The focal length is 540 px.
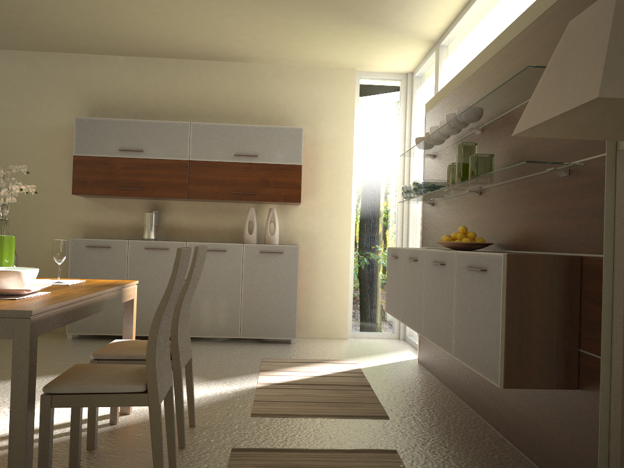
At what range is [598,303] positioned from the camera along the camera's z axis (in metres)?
2.17

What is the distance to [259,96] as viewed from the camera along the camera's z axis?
19.4 ft

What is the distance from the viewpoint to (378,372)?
4479 mm

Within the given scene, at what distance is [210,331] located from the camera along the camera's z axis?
551cm

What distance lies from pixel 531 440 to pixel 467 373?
937 mm

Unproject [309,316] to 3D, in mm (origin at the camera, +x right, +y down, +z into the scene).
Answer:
(-23, 904, 5915)

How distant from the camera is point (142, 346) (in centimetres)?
281

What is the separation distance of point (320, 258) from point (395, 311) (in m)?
1.73

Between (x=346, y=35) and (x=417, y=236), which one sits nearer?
(x=346, y=35)

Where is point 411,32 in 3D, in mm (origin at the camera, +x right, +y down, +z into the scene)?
(902, -1835, 4924)

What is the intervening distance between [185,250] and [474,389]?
7.22 feet

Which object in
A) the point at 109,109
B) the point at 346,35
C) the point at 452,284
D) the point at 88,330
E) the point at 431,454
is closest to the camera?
the point at 431,454

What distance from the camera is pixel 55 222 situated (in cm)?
577

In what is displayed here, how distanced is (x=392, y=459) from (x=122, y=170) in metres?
4.05

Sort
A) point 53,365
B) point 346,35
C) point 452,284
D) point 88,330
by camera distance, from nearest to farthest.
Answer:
point 452,284, point 53,365, point 346,35, point 88,330

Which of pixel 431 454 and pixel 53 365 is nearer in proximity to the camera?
pixel 431 454

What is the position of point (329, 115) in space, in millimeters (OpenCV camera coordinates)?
(198, -1307, 5957)

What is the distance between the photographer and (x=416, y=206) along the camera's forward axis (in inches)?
227

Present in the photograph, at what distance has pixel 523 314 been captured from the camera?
229 centimetres

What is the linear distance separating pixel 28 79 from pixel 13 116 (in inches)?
16.8

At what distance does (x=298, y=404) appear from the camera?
349 cm

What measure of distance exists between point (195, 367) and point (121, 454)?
181 cm

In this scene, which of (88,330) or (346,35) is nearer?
(346,35)
